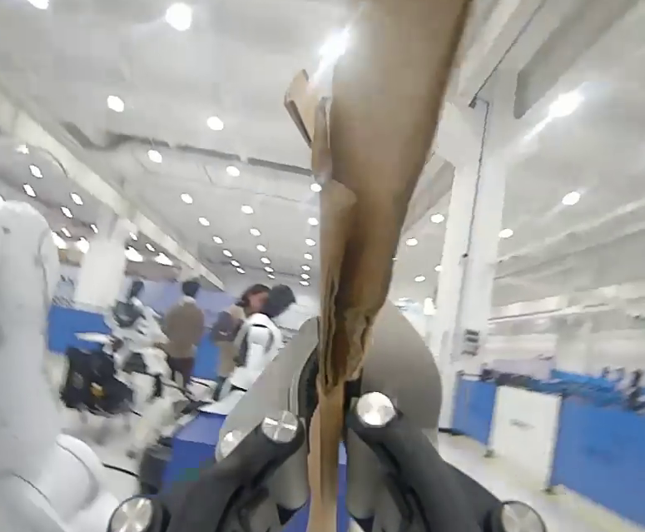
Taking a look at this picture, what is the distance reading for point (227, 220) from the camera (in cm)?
730.6

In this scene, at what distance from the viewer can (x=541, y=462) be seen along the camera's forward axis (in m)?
4.447

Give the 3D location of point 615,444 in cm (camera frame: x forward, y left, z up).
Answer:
(370.9, -292.1, -174.2)

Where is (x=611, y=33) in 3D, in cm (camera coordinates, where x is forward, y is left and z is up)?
(356.9, -248.1, 198.3)

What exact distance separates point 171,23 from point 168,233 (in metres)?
3.983

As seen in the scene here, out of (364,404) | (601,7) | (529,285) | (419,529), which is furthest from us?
(529,285)

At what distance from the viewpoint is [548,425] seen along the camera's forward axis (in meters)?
4.531

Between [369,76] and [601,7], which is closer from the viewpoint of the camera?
[369,76]

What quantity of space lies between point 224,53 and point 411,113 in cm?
480.3

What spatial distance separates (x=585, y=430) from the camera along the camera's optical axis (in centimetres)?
406.5

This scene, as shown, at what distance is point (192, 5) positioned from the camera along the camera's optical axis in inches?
150.45

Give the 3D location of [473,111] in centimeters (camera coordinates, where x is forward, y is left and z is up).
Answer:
(472.7, -173.7, 171.6)

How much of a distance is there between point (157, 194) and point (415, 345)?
7.598m

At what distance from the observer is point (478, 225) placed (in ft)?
15.665

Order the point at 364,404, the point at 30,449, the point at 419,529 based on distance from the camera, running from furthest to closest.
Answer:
the point at 30,449, the point at 364,404, the point at 419,529

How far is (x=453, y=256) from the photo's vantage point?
4883 mm

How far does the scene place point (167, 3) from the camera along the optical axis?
3825mm

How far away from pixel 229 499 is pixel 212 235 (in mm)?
7679

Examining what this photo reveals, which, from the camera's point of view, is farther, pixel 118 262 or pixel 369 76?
pixel 118 262

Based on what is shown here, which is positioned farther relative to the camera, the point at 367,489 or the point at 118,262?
the point at 118,262

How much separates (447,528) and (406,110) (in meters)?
0.075

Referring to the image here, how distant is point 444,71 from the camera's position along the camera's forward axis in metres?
0.073
